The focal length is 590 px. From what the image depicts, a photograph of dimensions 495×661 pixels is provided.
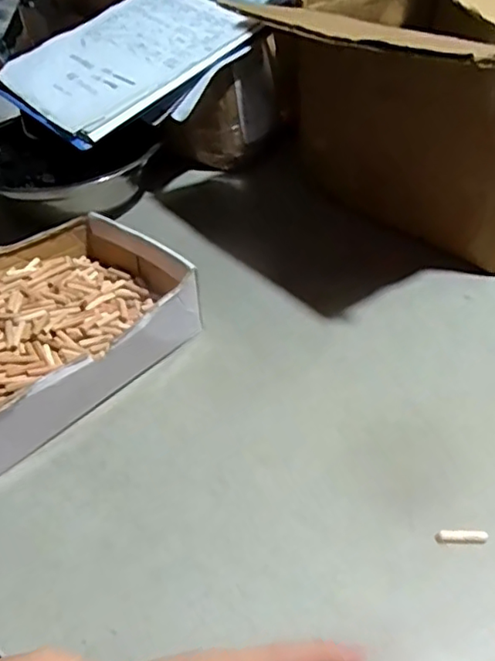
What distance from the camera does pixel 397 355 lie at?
0.512 meters

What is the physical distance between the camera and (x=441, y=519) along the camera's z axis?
38.8cm

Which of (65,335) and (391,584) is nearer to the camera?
(391,584)

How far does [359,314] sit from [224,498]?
230 millimetres

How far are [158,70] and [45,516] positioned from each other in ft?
1.626

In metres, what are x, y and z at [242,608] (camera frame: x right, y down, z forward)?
(-0.004, 0.165, 0.347)

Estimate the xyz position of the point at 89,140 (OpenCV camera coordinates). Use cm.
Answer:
(-16.6, -19.8, 60.9)

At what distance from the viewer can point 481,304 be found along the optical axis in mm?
562

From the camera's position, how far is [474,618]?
339mm

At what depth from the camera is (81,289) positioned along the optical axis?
0.541 m

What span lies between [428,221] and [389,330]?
14.9cm

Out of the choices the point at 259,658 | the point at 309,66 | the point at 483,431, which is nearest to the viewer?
the point at 259,658

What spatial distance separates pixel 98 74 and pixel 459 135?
15.89 inches

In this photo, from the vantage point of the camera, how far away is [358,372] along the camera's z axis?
0.499 meters

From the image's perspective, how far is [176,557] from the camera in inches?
14.71

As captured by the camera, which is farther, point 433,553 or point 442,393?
point 442,393

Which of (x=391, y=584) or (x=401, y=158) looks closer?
(x=391, y=584)

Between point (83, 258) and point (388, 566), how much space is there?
1.326 feet

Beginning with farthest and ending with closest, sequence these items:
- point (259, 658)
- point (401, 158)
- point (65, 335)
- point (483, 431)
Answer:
point (401, 158) → point (65, 335) → point (483, 431) → point (259, 658)

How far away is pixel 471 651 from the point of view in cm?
32.5

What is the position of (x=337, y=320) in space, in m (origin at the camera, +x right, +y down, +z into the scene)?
(0.081, -0.009, 0.549)

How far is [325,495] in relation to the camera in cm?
40.7

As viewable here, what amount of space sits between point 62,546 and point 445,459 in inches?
10.69
